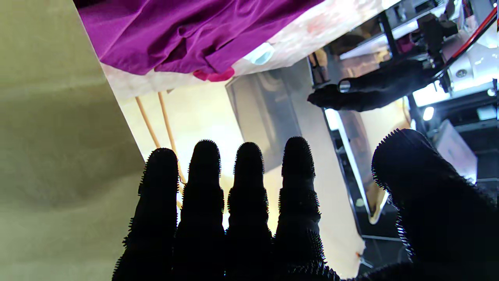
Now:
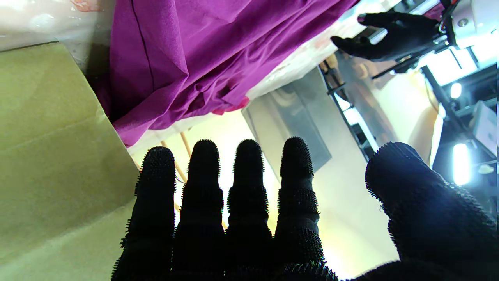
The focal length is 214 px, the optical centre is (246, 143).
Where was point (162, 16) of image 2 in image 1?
out of view
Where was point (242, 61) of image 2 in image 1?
[231, 12]
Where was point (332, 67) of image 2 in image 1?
[321, 65]
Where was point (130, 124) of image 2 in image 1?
[95, 17]
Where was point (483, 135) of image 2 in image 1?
[444, 149]
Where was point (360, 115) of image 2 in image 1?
[340, 117]
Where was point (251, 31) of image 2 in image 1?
out of view
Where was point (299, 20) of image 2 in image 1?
out of view
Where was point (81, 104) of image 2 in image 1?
out of view
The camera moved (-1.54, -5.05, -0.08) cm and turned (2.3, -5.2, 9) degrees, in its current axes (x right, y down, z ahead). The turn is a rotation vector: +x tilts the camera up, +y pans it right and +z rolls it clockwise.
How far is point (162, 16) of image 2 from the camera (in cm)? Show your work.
Same point in image 1: out of view, so can't triangulate
Depth: about 11.8 cm
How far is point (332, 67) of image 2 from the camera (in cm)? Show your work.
Same point in image 1: (321, 65)
Lens distortion: small
With the camera's turn undone = (321, 65) rotated by (-2.3, 5.2, -9) degrees = (329, 60)
Parallax in y = 60 - 67 = -7 px, too small to triangulate
Depth: about 146.5 cm
